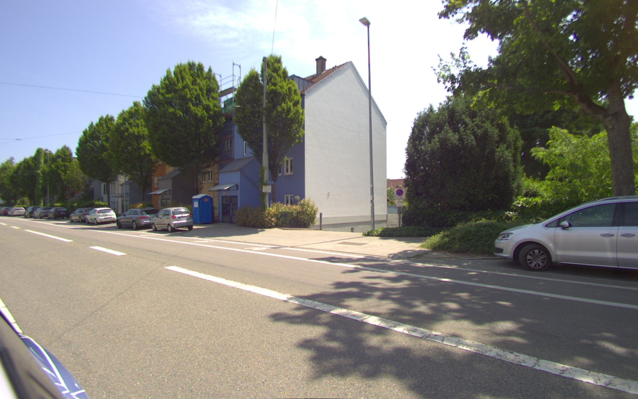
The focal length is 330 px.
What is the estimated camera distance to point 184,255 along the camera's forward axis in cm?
992

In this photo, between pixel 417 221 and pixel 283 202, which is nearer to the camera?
pixel 417 221

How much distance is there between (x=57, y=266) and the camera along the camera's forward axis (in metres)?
8.06

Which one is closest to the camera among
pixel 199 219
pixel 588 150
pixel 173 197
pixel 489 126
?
pixel 588 150

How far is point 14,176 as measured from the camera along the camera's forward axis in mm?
63434

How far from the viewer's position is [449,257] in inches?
396

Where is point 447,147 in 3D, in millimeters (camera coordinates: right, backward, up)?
(5832, -14470, 2166)

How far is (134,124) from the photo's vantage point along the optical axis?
34999 mm

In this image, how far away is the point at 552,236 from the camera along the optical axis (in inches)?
295

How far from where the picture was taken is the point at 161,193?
33.6 m

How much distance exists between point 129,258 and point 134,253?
4.12ft

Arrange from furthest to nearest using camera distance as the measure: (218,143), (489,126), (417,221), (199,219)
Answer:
(218,143)
(199,219)
(417,221)
(489,126)

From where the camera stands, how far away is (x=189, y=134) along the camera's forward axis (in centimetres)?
2720

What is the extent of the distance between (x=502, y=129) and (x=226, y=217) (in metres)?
20.1

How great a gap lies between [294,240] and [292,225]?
7.22m

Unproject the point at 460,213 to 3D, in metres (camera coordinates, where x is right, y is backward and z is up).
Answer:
(6.62, -14.96, -0.67)

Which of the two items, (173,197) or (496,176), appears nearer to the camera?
(496,176)

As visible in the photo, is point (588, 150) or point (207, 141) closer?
point (588, 150)

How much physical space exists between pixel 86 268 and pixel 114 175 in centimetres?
4006

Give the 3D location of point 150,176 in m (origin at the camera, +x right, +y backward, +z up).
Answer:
(-18.29, -37.10, 2.40)

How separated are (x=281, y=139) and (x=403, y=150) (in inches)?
465

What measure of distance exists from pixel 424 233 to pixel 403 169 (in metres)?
3.37

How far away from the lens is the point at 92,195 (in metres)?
51.8
